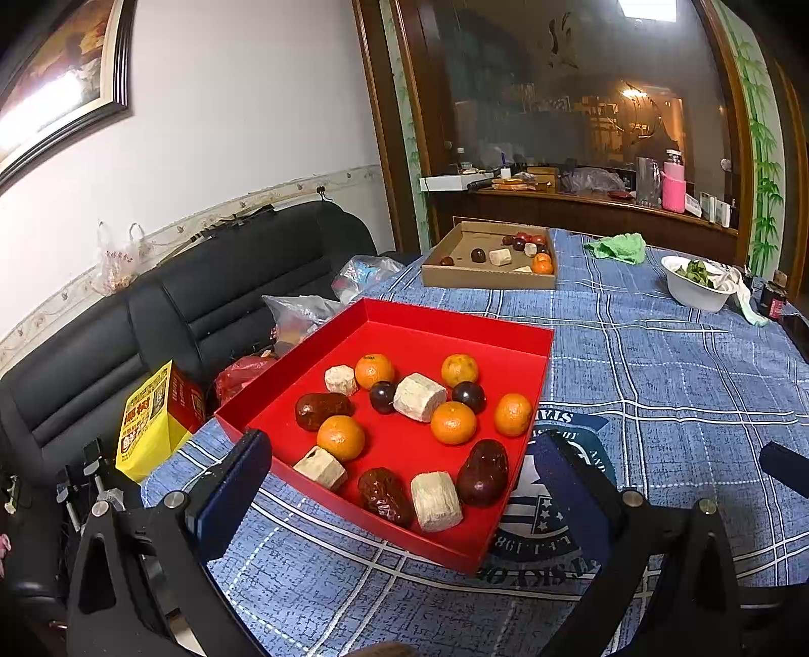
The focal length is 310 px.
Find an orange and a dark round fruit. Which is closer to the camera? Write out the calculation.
Orange: pixel (453, 423), depth ≈ 21.6 cm
Dark round fruit: pixel (467, 393), depth ≈ 24.2 cm
Compare the depths: 21.6 < 24.2
Closer: orange
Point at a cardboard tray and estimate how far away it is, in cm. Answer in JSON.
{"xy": [467, 236], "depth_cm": 68.6}
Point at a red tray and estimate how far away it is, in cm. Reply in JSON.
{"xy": [414, 336], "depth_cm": 36.3}
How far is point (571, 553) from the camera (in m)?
0.14
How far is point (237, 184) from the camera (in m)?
1.08
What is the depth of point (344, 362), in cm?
33.2
